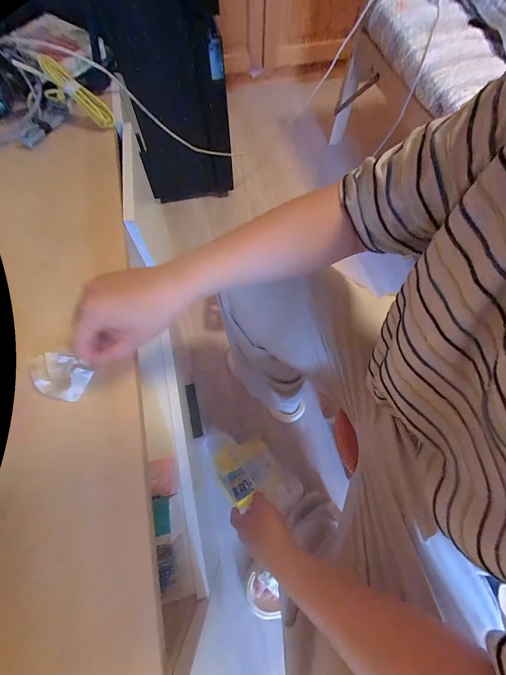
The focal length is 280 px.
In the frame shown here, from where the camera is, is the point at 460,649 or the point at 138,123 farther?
the point at 138,123

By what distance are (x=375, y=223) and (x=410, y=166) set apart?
0.177 feet

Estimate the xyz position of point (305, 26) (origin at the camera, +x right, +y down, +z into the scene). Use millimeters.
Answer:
(205, -1222, 1090)

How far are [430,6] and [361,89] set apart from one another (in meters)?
0.23

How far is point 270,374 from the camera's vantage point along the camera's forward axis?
59.9cm

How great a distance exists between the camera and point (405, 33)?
711 mm

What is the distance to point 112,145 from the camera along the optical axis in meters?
0.57

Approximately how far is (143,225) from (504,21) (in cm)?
109.5

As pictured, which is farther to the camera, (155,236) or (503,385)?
(155,236)

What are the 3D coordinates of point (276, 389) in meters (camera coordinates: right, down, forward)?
(0.056, 0.122, 0.649)

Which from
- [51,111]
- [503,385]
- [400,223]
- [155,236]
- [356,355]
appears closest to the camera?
[503,385]

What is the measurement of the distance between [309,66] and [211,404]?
1.58m

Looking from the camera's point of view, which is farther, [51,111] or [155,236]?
[155,236]

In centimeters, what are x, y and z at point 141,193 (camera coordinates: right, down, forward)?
(-36.4, -46.8, 90.2)

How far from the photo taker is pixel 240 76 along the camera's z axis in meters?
1.08

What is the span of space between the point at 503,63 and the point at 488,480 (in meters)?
1.00

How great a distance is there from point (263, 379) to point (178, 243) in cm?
72.6

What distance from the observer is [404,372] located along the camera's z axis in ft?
1.02

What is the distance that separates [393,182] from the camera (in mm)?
266

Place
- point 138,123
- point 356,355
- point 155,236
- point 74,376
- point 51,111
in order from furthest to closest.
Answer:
point 155,236, point 138,123, point 51,111, point 356,355, point 74,376

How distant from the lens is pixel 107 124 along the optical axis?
0.54 m

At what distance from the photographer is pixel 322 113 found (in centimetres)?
105.0

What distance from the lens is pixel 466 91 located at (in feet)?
2.17
